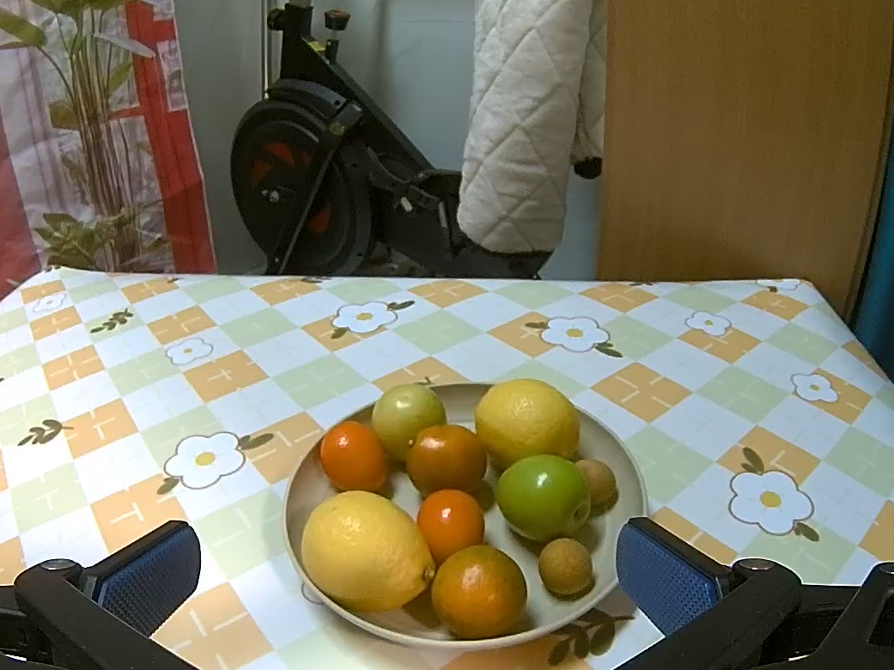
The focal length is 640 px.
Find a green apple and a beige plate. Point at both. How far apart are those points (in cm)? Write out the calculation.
Green apple: at (540, 492), depth ≈ 31.5 cm
Beige plate: at (411, 624), depth ≈ 29.7 cm
Gap in the image plane ≈ 9.0 cm
Depth gap = 31.5 - 29.7 = 1.8 cm
Distance = √(gap in the image plane² + depth gap²) = √(9.0² + 1.8²) = 9.2 cm
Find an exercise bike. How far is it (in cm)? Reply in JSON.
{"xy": [331, 182], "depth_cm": 136.2}
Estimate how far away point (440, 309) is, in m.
0.57
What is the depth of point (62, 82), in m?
0.93
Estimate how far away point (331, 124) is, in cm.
126.1
